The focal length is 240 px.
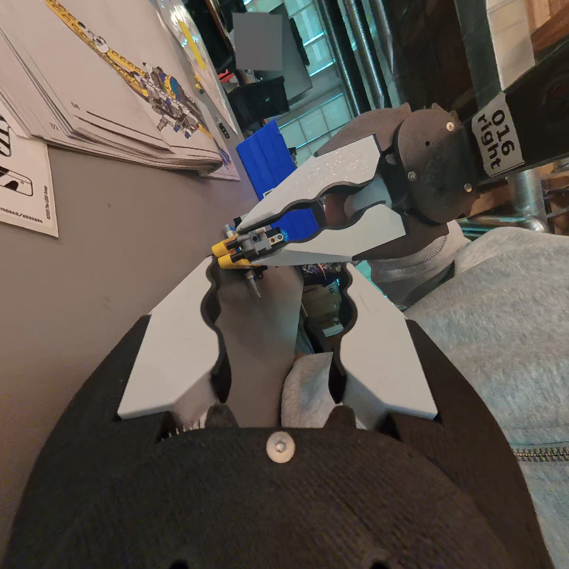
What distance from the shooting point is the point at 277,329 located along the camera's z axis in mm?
324

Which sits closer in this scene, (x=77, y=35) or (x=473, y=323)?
(x=77, y=35)

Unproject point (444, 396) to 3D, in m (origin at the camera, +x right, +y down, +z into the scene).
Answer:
(0.043, 0.030, 0.064)

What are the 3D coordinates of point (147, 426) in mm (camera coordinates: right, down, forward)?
(-33, 34, 57)

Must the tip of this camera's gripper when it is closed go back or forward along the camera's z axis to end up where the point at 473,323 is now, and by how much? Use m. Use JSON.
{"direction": "forward", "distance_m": 0.073}

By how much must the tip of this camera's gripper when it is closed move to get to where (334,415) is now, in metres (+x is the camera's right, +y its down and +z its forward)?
(0.013, 0.047, -0.093)

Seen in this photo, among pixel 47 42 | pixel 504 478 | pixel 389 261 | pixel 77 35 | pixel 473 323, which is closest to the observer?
pixel 504 478

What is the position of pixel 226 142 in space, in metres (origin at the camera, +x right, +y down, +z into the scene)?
(-0.112, -0.277, 0.464)

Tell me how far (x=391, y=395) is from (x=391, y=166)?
14.4 cm

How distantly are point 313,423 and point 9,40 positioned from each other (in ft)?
0.922

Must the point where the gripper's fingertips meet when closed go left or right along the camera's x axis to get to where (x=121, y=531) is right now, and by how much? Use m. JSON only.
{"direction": "left", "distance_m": 0.027}

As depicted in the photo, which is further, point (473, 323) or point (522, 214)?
point (522, 214)

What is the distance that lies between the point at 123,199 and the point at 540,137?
21.8cm

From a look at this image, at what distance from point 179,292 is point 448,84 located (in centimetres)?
474.4

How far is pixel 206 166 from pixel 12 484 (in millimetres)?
249

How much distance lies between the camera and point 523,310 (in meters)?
0.206

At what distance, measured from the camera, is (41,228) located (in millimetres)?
90

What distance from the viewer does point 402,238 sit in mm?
155

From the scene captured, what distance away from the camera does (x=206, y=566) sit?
37 mm

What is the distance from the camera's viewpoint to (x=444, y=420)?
59 millimetres

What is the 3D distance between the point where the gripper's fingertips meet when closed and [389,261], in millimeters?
177

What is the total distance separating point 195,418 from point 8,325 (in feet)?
0.211

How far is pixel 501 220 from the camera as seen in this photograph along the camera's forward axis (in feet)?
7.656

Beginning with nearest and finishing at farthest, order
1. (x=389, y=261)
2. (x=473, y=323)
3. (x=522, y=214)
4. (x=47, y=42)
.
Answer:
1. (x=47, y=42)
2. (x=473, y=323)
3. (x=389, y=261)
4. (x=522, y=214)

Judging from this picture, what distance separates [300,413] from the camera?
0.211 m

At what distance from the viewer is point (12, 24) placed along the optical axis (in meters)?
0.109
